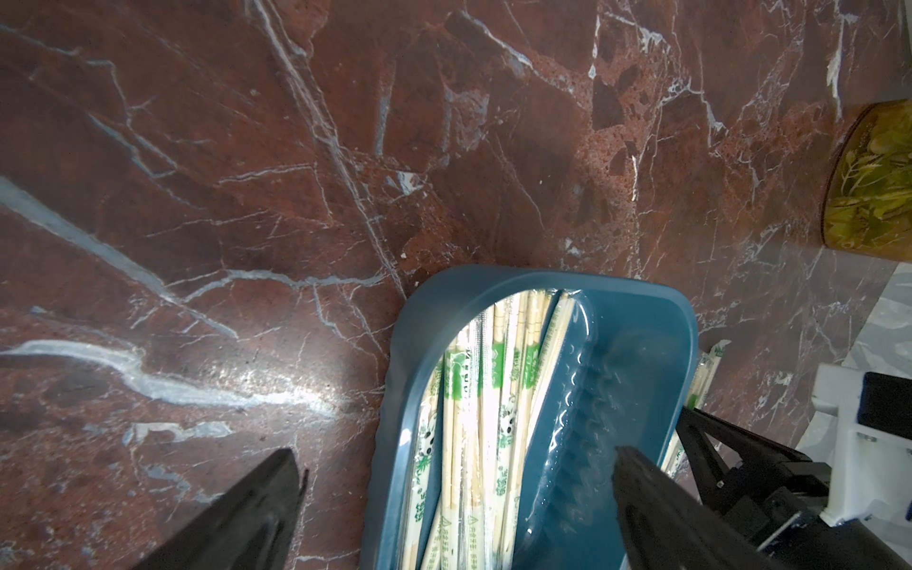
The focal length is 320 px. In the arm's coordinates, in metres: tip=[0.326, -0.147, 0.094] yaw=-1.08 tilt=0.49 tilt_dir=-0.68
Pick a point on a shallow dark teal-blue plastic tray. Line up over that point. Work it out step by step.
Shallow dark teal-blue plastic tray: at (628, 357)
Where the gripper would land: (383, 345)
Gap right in the picture ≈ 0.147 m
Gap up in the picture ≈ -0.025 m
Picture right, in the arm's axes = (cos(yaw), sin(yaw)) = (cos(-1.08), sin(-1.08)) = (0.471, -0.882)
Picture up, in the arm's axes = (-sin(yaw), cos(yaw)) = (0.882, 0.471)
Move = gap right * picture right + gap up * picture up = 0.147 * (0.471, -0.882) + (-0.025) * (0.882, 0.471) = (0.047, -0.141) m
Target = tip + move = (0.326, -0.147) + (0.047, -0.141) = (0.373, -0.288) m
Distance to move = sqrt(0.047^2 + (-0.141)^2) = 0.149 m
Lined up before moving (within 0.02 m)? 0.149 >= 0.02, so no
